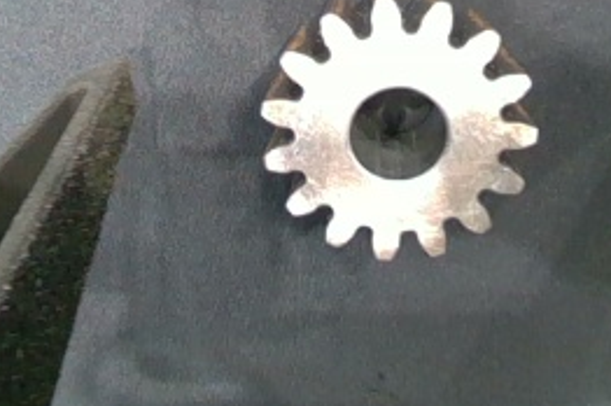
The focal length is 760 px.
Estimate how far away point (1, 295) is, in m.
0.078
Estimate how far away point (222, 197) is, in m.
0.144
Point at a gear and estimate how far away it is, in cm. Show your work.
Pixel: (392, 59)
Endpoints: (271, 89), (500, 155)
Size in the image = √((500 - 271)² + (155 - 89)²) = 238 px
Physical size ≈ 3.6 cm
Depth = focal length × physical size / size in the image = 760 × 3.6 / 238 = 11.5 cm
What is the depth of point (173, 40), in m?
0.135
